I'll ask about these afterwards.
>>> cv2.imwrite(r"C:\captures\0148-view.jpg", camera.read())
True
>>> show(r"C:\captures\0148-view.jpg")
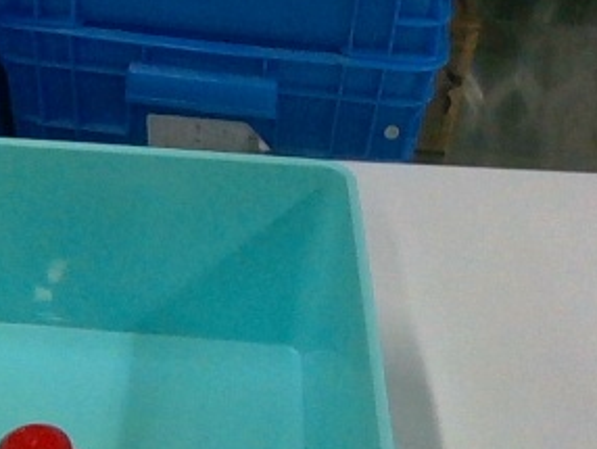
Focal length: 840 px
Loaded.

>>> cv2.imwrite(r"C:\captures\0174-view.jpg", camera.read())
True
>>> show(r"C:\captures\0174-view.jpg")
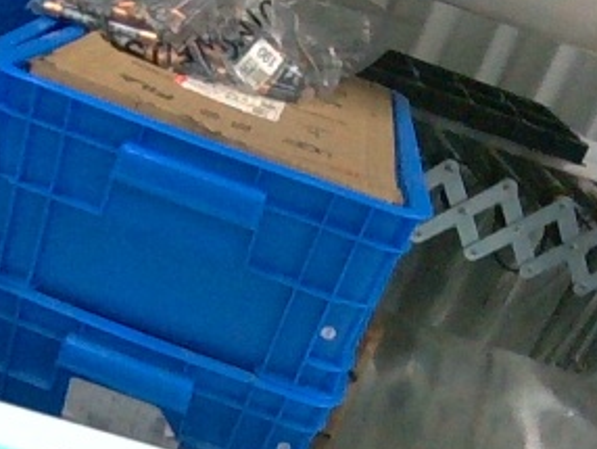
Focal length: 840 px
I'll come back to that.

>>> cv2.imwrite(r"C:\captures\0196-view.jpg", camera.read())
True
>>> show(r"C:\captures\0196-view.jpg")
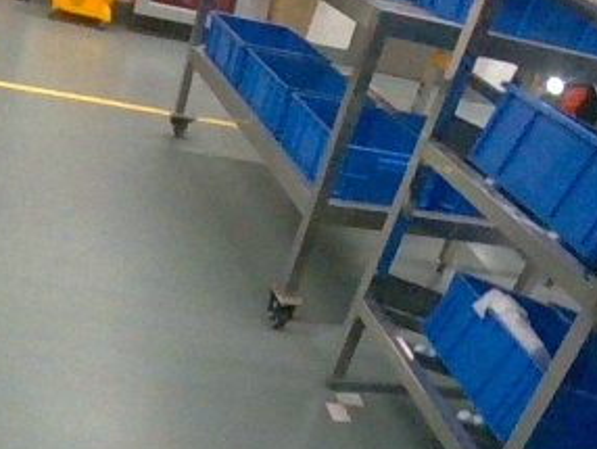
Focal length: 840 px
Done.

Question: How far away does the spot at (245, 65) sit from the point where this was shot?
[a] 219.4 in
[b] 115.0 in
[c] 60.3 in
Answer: b

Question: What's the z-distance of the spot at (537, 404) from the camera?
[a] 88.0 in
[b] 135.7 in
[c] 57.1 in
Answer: c

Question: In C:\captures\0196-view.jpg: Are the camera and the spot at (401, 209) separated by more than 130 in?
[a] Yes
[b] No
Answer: b

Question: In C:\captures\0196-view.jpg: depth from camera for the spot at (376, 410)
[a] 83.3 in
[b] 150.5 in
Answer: a

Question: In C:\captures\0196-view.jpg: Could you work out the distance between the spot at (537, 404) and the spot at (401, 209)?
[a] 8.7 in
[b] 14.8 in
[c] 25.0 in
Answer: c

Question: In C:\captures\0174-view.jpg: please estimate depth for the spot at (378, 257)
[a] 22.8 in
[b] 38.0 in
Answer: a

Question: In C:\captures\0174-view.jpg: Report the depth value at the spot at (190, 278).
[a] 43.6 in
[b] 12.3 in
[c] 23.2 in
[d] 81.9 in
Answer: c

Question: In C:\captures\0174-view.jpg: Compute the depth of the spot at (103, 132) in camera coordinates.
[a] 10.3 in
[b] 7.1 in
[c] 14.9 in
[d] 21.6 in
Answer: d

